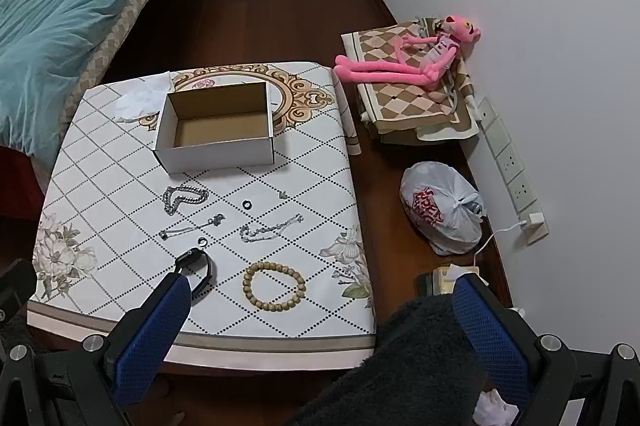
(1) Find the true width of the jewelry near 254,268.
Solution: About 0.085 m, judging by the image.
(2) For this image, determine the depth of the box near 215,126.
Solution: Around 0.523 m.
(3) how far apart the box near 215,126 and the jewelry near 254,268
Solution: Estimated: 0.263 m.
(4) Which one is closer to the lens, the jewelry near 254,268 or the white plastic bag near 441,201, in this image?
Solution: It's the jewelry.
